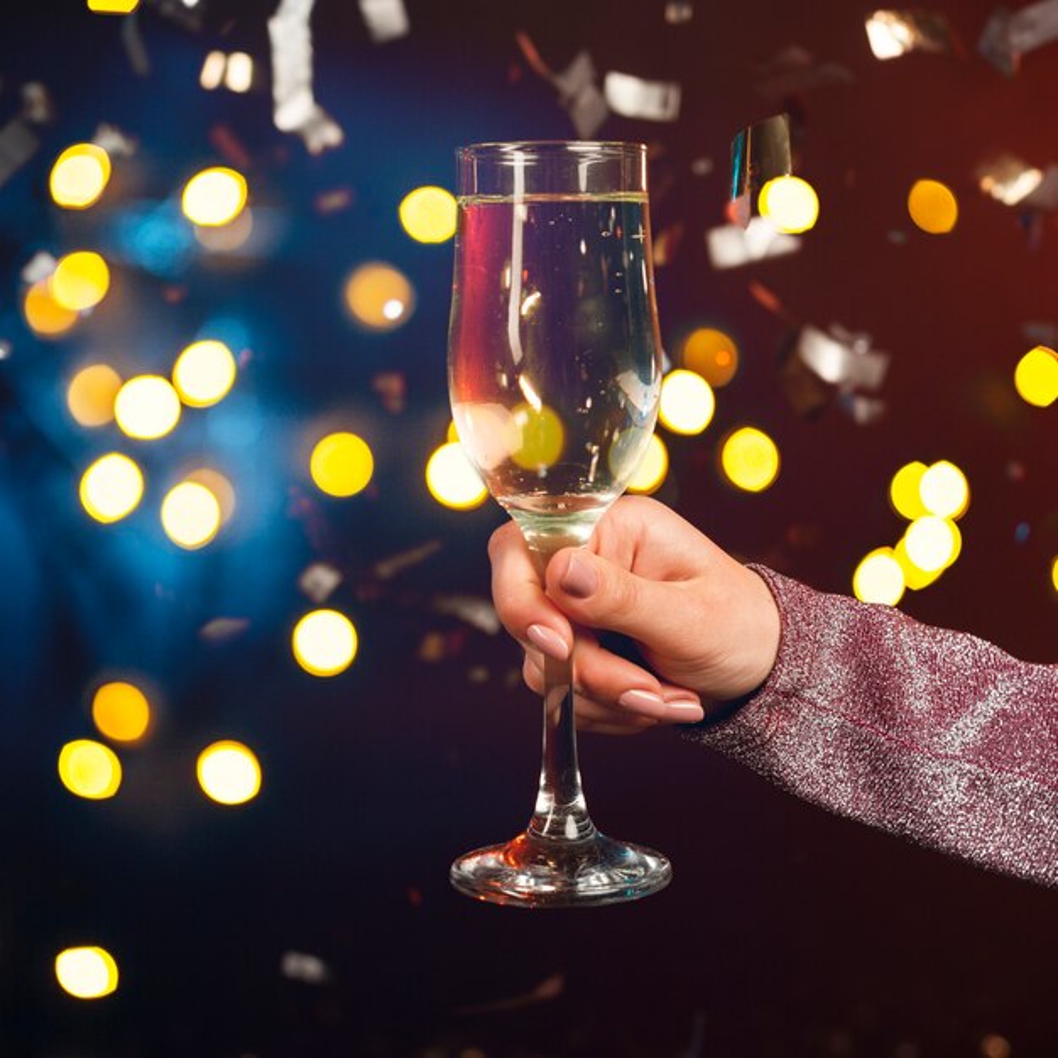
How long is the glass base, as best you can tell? 6.3 cm
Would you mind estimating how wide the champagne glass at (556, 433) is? 5.2 cm
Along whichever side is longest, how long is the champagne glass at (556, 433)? 20.8 cm
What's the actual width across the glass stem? 0.9 cm
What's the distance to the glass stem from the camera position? 68.6 cm
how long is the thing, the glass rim 5.2 cm
